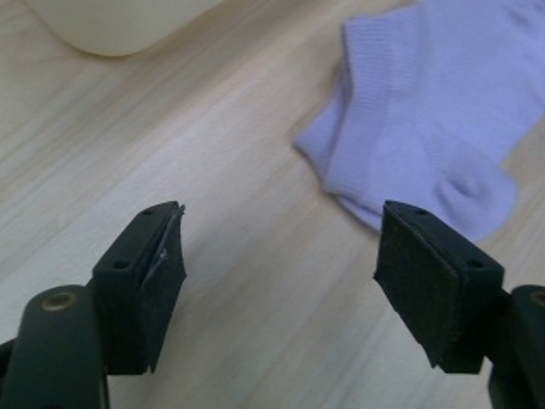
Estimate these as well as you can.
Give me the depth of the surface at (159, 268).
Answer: 77 mm.
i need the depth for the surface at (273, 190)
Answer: 145 mm.
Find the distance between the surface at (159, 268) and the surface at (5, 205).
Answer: 77 mm.
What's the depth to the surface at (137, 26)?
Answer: 142 mm.
